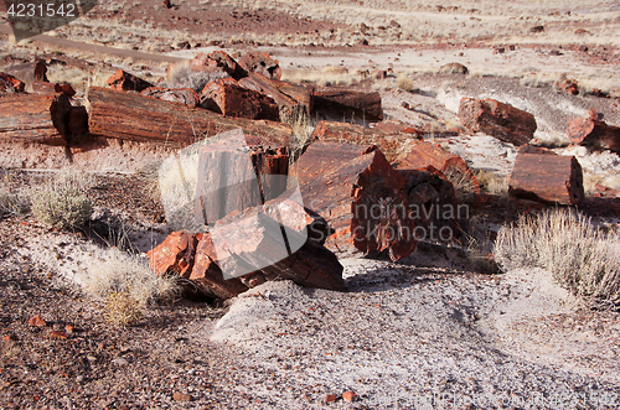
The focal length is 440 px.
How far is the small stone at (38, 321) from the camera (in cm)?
318.9
